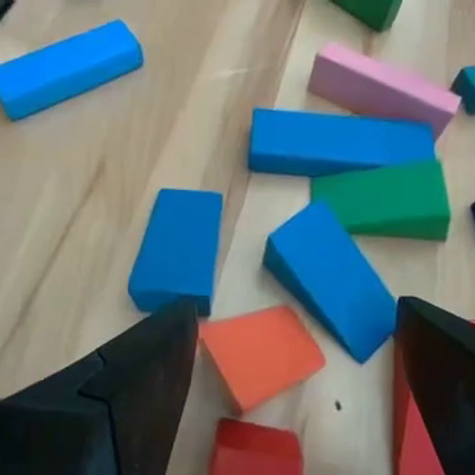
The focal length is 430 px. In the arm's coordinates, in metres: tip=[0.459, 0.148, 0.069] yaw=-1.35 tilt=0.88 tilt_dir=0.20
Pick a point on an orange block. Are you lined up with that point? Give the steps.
Orange block: at (261, 355)
Where the gripper would land if it went straight down: (284, 357)
Offset right in the picture ≈ -0.008 m
Offset up in the picture ≈ -0.001 m
Picture right, in the arm's axes = (cos(yaw), sin(yaw)) = (cos(-1.35), sin(-1.35)) = (0.219, -0.976)
Picture up, in the arm's axes = (-sin(yaw), cos(yaw)) = (0.976, 0.219)
Move = offset right * picture right + offset up * picture up = -0.008 * (0.219, -0.976) + (-0.001) * (0.976, 0.219) = (-0.003, 0.008) m
New position = tip + move = (0.459, 0.148) + (-0.003, 0.008) = (0.456, 0.156) m
Length of the move = sqrt((-0.003)^2 + 0.008^2) = 0.009 m
Lined up (within 0.02 m)? 0.009 < 0.02, so yes
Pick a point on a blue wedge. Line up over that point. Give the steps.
Blue wedge: at (331, 280)
Where the gripper would land if it went straight down: (284, 357)
Offset right in the picture ≈ 0.020 m
Offset up in the picture ≈ 0.032 m
Picture right, in the arm's axes = (cos(yaw), sin(yaw)) = (cos(-1.35), sin(-1.35)) = (0.219, -0.976)
Picture up, in the arm's axes = (-sin(yaw), cos(yaw)) = (0.976, 0.219)
Move = offset right * picture right + offset up * picture up = 0.020 * (0.219, -0.976) + 0.032 * (0.976, 0.219) = (0.036, -0.013) m
New position = tip + move = (0.459, 0.148) + (0.036, -0.013) = (0.495, 0.135) m
Length of the move = sqrt(0.036^2 + (-0.013)^2) = 0.038 m
Lined up before moving (within 0.02 m)? 0.038 >= 0.02, so no
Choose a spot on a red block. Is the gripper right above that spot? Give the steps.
Red block: at (255, 447)
Where the gripper would land if it went straight down: (284, 357)
Offset right in the picture ≈ -0.010 m
Offset up in the picture ≈ -0.028 m
Picture right, in the arm's axes = (cos(yaw), sin(yaw)) = (cos(-1.35), sin(-1.35)) = (0.219, -0.976)
Picture up, in the arm's axes = (-sin(yaw), cos(yaw)) = (0.976, 0.219)
Move = offset right * picture right + offset up * picture up = -0.010 * (0.219, -0.976) + (-0.028) * (0.976, 0.219) = (-0.030, 0.004) m
New position = tip + move = (0.459, 0.148) + (-0.030, 0.004) = (0.429, 0.152) m
Length of the move = sqrt((-0.030)^2 + 0.004^2) = 0.030 m
Lined up (within 0.02 m)? 0.030 >= 0.02, so no
